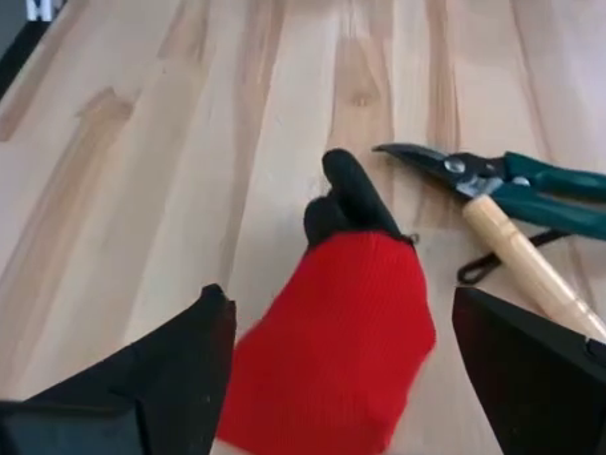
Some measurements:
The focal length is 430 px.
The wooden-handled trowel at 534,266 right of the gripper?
yes
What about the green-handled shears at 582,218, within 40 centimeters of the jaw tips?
yes
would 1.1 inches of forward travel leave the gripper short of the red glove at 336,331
yes
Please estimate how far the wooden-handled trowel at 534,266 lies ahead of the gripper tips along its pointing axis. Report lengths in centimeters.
about 9.7 centimeters
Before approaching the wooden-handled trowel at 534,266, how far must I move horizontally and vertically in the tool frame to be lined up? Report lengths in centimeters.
9.8 centimeters to the right / 3.3 centimeters down
